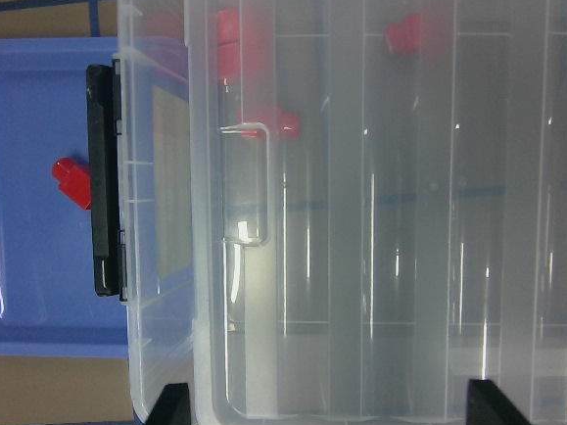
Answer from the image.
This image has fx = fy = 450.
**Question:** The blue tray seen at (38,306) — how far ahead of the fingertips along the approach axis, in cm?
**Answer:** 33.1 cm

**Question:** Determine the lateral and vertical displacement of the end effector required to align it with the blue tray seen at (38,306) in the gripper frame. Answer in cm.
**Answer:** left by 29.2 cm, down by 6.8 cm

